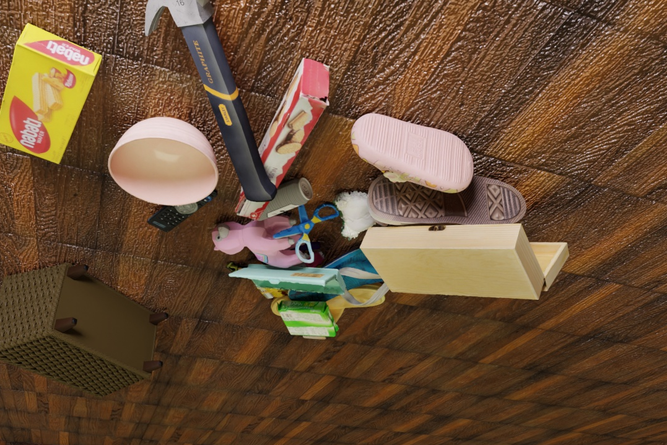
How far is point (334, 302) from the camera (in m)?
1.188
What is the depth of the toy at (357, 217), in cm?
96.1
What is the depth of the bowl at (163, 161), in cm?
81.9
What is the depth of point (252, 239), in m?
0.989
